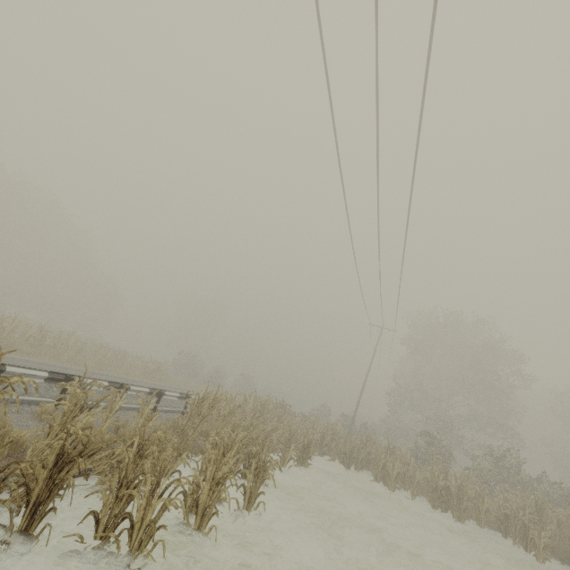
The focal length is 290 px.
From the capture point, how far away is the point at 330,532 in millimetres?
8074

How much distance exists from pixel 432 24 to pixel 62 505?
11.9m

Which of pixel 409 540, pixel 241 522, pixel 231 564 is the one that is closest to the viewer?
pixel 231 564

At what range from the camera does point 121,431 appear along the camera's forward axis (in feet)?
24.1

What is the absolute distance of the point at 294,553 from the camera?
6.38m

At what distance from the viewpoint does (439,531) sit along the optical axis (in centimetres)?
1089

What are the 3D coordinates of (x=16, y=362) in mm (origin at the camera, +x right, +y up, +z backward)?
(-10527, -3066, -11197)

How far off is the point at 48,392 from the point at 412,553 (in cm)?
1204

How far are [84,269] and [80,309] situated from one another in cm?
697

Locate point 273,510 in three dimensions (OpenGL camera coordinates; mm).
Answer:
(-329, -6559, -8303)

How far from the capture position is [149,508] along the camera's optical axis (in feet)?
13.2

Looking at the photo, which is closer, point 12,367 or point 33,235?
point 12,367

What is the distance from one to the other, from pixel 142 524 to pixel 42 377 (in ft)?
19.3

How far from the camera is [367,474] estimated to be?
16.0 m

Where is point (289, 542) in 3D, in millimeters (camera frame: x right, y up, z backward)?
(114, -6126, -6787)

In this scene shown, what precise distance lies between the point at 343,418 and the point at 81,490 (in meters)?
28.0

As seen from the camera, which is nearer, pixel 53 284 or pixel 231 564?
pixel 231 564

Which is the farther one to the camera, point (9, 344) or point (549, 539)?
point (9, 344)

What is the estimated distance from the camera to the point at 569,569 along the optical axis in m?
10.3

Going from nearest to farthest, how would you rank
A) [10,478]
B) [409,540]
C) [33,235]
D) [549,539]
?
[10,478]
[409,540]
[549,539]
[33,235]

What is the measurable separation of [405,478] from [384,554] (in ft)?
25.6
